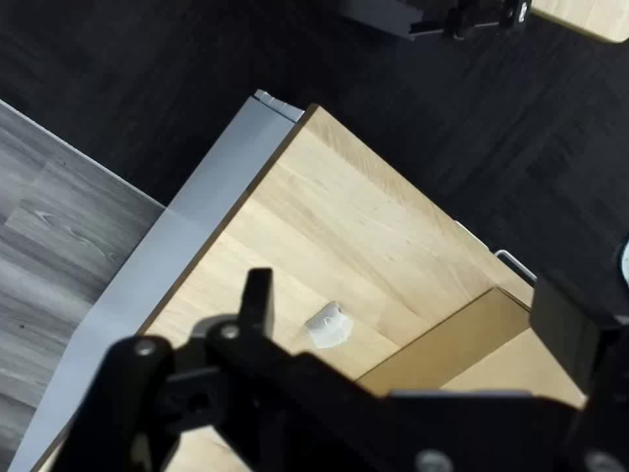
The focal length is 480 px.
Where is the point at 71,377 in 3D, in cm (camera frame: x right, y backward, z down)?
(-41.7, -82.7, 24.3)

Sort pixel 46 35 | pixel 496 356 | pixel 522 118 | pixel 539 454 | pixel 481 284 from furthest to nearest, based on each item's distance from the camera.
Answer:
pixel 522 118 > pixel 46 35 > pixel 481 284 > pixel 496 356 > pixel 539 454

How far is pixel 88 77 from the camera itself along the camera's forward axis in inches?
45.91

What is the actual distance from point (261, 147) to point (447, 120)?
0.862 metres

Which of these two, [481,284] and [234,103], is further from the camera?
[234,103]

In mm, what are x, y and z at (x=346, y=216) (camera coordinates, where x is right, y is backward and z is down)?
(33, -494, -20)

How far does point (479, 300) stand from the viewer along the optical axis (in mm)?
554

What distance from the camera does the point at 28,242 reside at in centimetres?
127.7

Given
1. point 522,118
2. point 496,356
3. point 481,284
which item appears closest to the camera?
point 496,356

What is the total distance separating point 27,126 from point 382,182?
1.061m

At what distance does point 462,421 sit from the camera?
0.089 meters

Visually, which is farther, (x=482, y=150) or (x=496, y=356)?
(x=482, y=150)

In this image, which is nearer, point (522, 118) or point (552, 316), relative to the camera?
point (552, 316)

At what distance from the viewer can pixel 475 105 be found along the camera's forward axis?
4.624ft

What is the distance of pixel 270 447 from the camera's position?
98 mm

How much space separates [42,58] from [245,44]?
0.477m

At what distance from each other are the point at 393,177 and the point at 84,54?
984 mm

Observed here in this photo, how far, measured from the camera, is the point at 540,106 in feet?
4.785

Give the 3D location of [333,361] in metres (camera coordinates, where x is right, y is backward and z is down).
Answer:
(0.021, -0.547, 0.143)

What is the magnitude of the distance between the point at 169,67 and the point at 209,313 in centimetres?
89.9

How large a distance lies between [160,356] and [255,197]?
0.369m

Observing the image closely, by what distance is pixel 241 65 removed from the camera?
4.043 ft

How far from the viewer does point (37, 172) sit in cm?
122.3
